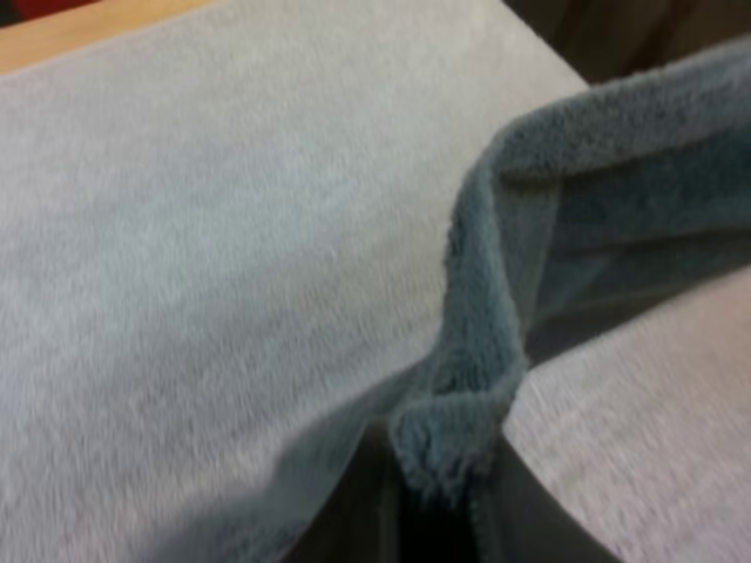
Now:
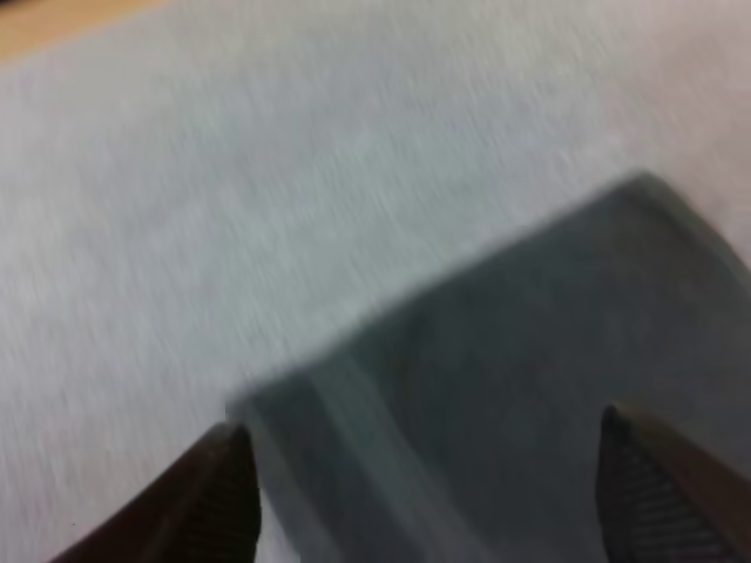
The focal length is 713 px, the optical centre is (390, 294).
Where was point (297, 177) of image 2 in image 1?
[102, 333]
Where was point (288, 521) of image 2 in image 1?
out of view
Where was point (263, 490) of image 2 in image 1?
out of view
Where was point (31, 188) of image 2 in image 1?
out of view
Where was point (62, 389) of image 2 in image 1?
out of view
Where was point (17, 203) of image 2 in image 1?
out of view
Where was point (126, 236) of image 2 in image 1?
out of view
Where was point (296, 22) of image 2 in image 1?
[109, 189]
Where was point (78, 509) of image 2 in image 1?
out of view
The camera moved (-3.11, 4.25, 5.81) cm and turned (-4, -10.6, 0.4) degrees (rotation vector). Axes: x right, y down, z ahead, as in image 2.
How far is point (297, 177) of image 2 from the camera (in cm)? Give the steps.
In image 1: (102, 333)
Lens distortion: small
Without the rotation = (102, 333) rotated by (4, 10.6, -0.4) degrees = (247, 284)
Disparity in y = 284 - 177 = 107 px
Pixels from centre = 284 - 294 = -10 px
Depth = (focal length * move down - pixels from centre * move ahead) / disparity = (713 * 4.25 - (-10) * 5.81) / 107 = (3030.25 - (-58.1)) / 107 = 3088.35 / 107 = 28.9 cm
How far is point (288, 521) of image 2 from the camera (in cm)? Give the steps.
In image 1: out of view, so can't triangulate
Depth by eye: about 24.7 cm
